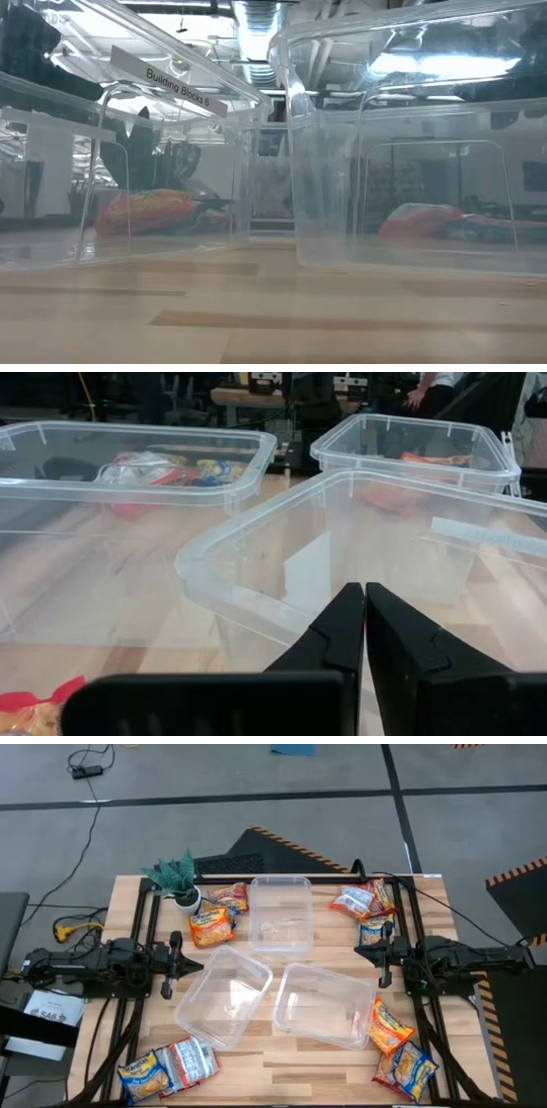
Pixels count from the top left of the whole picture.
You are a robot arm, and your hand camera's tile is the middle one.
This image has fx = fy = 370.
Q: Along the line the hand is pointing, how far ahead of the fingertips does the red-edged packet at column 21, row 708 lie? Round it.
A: About 9 cm.
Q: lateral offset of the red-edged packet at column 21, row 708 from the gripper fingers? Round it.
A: About 21 cm left.
